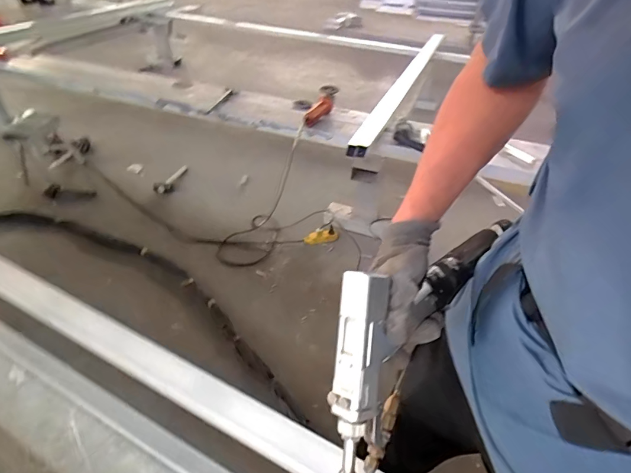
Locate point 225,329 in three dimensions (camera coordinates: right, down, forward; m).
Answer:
(-0.331, 0.339, 1.443)

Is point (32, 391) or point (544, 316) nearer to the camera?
point (544, 316)

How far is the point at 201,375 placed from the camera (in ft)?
1.81

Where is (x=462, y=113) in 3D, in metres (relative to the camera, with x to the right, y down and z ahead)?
(0.160, -0.134, 0.424)

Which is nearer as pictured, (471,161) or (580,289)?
(580,289)

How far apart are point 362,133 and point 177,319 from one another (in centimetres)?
102.3

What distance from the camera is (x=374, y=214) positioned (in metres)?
1.97

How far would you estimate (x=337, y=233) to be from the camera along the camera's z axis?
6.260ft

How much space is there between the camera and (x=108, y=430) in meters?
0.53

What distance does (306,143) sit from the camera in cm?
172.1

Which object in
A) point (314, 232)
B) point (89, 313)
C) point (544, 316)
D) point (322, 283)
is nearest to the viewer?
point (544, 316)

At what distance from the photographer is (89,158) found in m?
2.44

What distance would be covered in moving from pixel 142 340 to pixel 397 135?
54.87 inches

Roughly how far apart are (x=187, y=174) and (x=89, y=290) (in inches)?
35.67

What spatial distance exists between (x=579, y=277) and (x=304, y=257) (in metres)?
1.54

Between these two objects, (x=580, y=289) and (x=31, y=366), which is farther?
(x=31, y=366)

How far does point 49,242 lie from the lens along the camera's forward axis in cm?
166.8

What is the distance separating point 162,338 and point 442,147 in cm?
123.1

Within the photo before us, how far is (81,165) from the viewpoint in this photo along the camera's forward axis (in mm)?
2432

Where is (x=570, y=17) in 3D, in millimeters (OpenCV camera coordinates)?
(153, -131, 232)

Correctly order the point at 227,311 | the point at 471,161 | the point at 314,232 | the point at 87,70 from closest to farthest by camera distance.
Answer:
the point at 471,161 → the point at 227,311 → the point at 314,232 → the point at 87,70

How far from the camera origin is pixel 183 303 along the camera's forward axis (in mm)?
1492

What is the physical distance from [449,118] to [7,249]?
1843 mm
